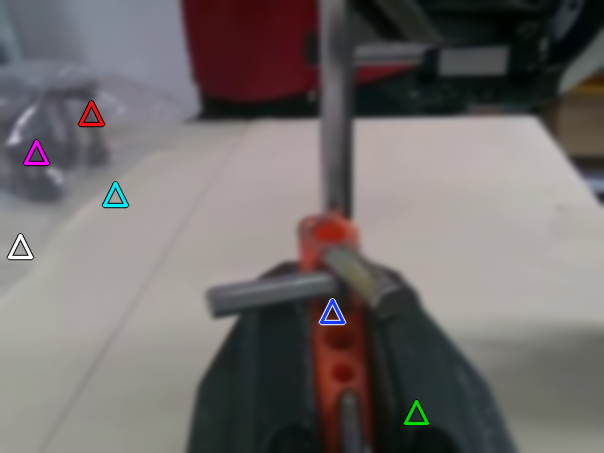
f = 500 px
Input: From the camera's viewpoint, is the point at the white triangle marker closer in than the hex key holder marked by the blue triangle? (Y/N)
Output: N
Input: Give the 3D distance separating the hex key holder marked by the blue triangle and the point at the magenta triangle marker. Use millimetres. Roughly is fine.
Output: 481 mm
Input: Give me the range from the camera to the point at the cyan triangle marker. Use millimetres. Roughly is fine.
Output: 524 mm
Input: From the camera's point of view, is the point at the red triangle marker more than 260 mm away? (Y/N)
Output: Y
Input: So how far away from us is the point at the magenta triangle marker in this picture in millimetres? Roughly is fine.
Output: 469 mm
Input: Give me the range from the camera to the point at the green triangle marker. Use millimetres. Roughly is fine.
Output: 59 mm
